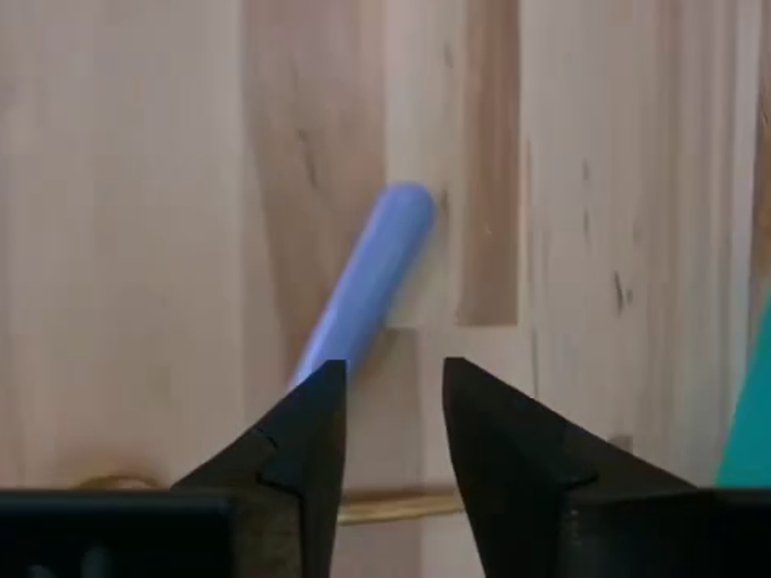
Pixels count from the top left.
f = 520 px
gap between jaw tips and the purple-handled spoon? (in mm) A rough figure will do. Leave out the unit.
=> 50
